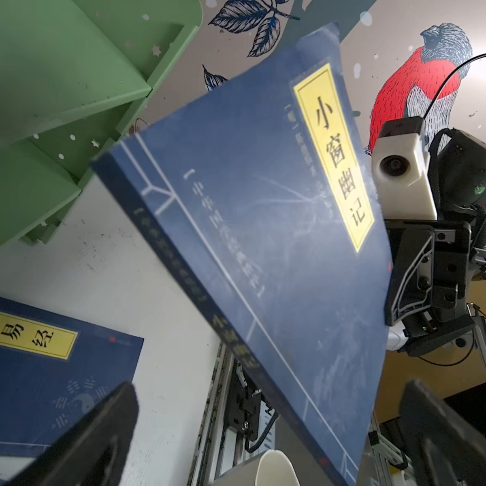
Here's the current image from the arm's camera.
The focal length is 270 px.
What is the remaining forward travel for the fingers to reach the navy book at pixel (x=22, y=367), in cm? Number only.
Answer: 14.3
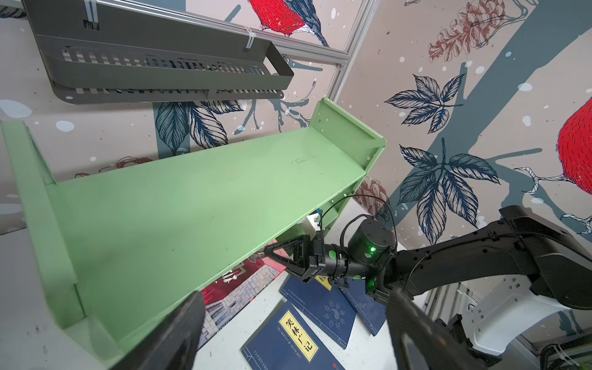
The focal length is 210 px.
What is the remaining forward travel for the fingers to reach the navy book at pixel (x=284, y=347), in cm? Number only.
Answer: 17.7
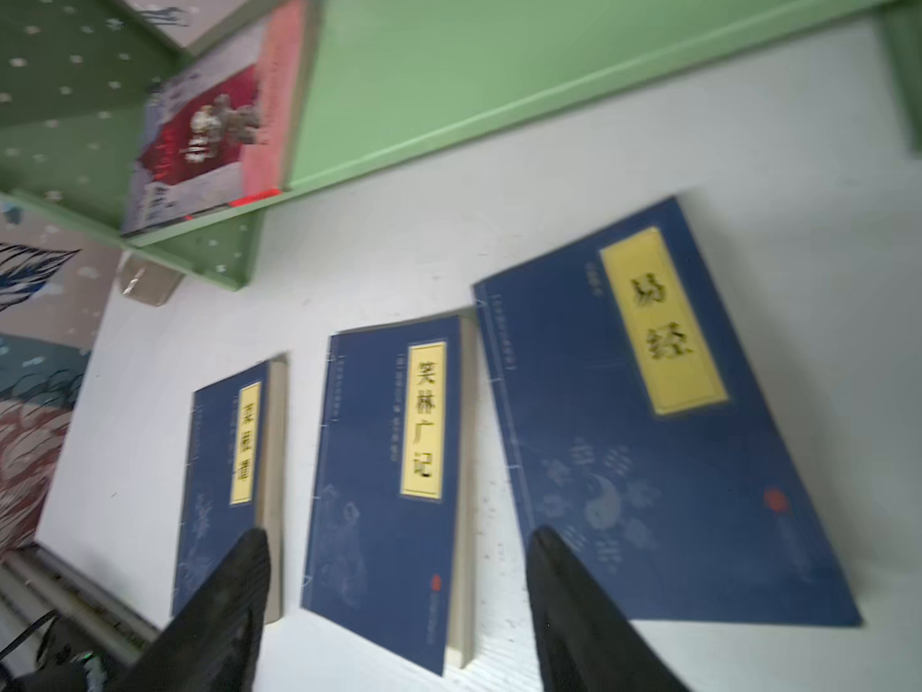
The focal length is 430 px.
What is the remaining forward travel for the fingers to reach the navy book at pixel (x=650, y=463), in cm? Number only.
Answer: 9.3
